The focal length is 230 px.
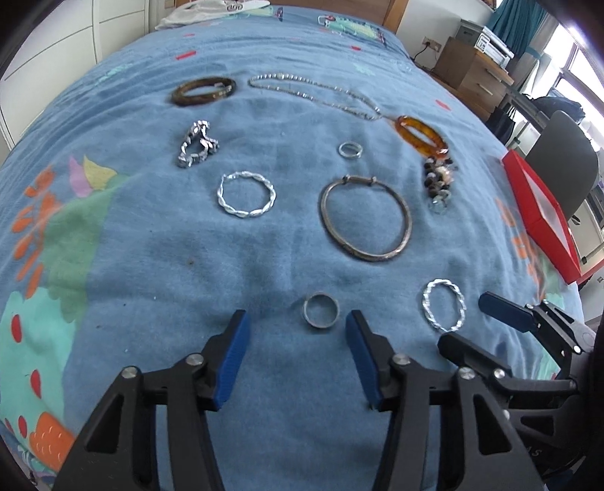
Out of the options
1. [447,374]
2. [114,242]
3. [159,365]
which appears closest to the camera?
[447,374]

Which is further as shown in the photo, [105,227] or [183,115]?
[183,115]

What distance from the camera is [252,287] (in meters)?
0.122

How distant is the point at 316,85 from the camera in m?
0.238

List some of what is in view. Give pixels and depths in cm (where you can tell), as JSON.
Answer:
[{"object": "large silver bangle", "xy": [365, 218]}, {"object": "silver link bracelet", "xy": [196, 144]}, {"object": "wide silver ring", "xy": [321, 310]}, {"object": "wooden dresser", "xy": [471, 71]}, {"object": "small ring", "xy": [350, 149]}, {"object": "blue blanket", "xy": [150, 264], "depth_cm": 11.4}]

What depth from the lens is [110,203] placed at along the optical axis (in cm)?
12.3

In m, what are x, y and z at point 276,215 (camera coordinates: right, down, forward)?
(-0.014, -0.024, 0.143)

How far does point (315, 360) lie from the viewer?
10.9 cm

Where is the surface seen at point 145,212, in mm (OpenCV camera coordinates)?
(-101, -28, 127)

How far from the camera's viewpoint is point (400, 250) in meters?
0.147

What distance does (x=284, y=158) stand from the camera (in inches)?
6.56

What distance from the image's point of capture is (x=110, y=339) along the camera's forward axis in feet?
0.299

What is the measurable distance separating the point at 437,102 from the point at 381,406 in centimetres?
57.3

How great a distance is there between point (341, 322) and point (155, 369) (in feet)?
0.340

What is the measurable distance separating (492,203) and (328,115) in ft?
0.718

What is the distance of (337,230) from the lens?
0.481 ft

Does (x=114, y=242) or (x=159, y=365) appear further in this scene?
(x=114, y=242)

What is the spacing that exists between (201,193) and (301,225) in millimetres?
69
